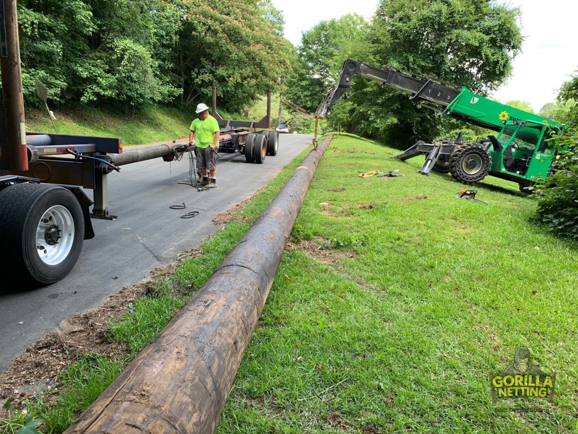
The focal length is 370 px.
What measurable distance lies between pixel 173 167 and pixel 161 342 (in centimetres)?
926

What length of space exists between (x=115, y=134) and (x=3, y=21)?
15.1 m

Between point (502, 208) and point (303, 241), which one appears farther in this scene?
point (502, 208)

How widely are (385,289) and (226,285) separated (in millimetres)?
1716

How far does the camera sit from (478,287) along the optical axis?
145 inches

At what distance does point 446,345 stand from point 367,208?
418 centimetres

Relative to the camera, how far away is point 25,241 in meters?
3.09

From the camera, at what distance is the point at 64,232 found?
12.2 ft

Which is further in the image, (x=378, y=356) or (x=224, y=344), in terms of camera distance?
(x=378, y=356)

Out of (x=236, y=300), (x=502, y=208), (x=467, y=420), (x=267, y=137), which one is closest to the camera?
(x=467, y=420)

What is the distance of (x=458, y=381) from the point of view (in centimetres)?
243

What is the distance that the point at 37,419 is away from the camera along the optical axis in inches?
78.8

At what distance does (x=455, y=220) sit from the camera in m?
6.06

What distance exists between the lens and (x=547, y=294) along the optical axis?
356 centimetres

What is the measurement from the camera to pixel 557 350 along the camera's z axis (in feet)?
9.01

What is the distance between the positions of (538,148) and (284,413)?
39.3 feet

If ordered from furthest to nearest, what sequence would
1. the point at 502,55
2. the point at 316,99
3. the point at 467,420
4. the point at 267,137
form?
the point at 316,99 → the point at 502,55 → the point at 267,137 → the point at 467,420

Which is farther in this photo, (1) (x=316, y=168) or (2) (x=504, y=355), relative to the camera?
(1) (x=316, y=168)

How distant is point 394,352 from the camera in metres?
2.71

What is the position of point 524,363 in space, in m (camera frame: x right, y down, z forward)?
(1.65, 1.02, 2.61)

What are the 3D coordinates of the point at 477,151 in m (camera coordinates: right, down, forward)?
(5.64, -1.97, 11.16)

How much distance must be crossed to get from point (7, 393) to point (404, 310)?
2.92 meters

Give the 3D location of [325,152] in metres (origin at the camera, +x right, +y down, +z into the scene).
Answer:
(1.67, -2.93, 17.03)
